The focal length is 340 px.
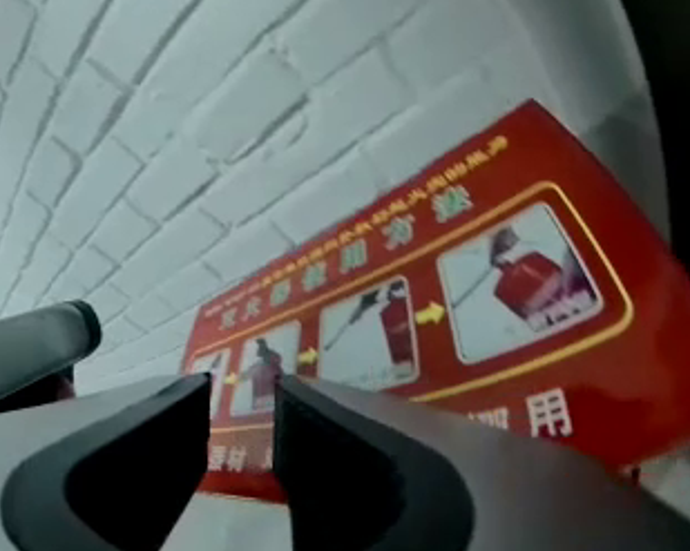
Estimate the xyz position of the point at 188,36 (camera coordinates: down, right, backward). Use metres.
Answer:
(-0.199, -0.121, -0.216)

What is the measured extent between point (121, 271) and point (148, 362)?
1.004ft

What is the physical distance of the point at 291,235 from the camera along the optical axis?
0.38 meters

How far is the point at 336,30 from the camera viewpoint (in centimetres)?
22.4

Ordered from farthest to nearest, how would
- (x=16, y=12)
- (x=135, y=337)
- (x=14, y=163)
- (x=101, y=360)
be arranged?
(x=101, y=360)
(x=135, y=337)
(x=14, y=163)
(x=16, y=12)

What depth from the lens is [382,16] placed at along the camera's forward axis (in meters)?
0.22

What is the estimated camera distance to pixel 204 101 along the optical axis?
259 millimetres

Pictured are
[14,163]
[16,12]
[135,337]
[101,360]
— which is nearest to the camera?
[16,12]

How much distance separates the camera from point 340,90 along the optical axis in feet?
0.86

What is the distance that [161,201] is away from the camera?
340 mm

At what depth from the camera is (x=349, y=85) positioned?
25.9cm

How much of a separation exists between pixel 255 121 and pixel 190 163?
0.09m

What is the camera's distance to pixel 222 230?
14.72 inches

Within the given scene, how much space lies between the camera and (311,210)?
1.162ft

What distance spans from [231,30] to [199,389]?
26.6cm

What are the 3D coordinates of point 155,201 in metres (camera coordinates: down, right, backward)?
(-0.082, -0.217, -0.340)

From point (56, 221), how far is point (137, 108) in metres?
0.25

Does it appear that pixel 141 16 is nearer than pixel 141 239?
Yes

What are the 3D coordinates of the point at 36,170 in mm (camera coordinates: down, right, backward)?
(-125, -385, -297)

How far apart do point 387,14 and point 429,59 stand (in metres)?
0.05

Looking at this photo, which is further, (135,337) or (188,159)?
(135,337)

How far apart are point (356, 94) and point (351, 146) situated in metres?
0.05

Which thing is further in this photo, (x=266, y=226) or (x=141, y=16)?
(x=266, y=226)
